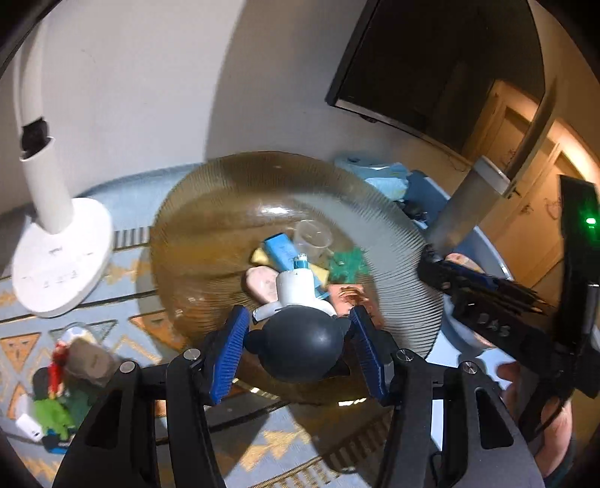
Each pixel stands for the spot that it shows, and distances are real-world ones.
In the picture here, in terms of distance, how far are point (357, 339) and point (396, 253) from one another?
0.616 ft

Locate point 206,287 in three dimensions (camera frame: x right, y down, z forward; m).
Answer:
(-0.081, 0.033, 0.192)

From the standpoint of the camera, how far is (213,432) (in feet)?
0.408

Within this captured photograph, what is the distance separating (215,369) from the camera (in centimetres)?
6.8

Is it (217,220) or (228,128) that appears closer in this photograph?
(217,220)

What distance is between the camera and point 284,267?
21.9 cm

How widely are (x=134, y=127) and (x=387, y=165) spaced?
38.0 centimetres

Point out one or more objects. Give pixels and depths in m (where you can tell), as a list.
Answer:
- clear cup [313,238]
- white nozzle [296,288]: 0.116 m
- amber ribbed glass bowl [210,210]

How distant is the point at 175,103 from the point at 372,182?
305 mm

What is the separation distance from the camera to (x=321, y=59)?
22.6 centimetres

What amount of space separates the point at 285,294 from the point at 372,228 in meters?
0.203

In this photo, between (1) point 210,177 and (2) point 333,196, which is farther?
(2) point 333,196

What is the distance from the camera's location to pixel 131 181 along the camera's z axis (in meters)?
0.239

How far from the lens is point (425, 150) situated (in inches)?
18.85

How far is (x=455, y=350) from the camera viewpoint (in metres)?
0.242

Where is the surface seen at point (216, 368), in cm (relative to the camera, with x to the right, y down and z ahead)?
(-2.8, 4.1, 6.9)

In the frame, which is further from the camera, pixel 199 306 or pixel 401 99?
pixel 401 99

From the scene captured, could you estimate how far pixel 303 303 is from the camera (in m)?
0.115
